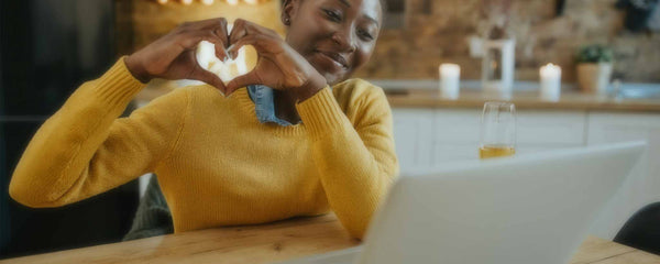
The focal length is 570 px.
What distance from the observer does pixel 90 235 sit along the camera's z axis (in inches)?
103

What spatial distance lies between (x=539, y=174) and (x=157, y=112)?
25.6 inches

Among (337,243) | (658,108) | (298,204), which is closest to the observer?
(337,243)

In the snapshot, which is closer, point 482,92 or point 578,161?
point 578,161

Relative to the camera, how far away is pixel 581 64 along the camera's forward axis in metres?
3.04

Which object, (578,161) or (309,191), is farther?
(309,191)

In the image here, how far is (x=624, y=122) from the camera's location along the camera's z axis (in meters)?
2.47

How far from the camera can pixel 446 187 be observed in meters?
0.44

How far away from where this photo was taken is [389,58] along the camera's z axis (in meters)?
3.13

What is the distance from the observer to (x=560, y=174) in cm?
51

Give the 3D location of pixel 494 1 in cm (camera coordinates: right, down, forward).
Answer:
(87, -69, 304)

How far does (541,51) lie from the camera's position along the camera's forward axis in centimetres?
310

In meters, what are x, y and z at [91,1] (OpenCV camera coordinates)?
(-1.07, -0.59, 2.58)

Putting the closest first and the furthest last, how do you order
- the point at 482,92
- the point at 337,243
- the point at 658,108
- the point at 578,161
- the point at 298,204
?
the point at 578,161
the point at 337,243
the point at 298,204
the point at 658,108
the point at 482,92

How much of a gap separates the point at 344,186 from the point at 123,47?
2503mm

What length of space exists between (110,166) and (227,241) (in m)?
0.22

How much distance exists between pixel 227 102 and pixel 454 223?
62 centimetres

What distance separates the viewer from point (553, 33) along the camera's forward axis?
3.09 metres

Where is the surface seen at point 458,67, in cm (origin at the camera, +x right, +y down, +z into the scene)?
(64, -32, 287)

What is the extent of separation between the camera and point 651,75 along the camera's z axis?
311 centimetres

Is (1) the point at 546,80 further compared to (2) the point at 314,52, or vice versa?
(1) the point at 546,80

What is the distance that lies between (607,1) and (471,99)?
3.86 ft

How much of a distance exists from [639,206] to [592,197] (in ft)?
7.48
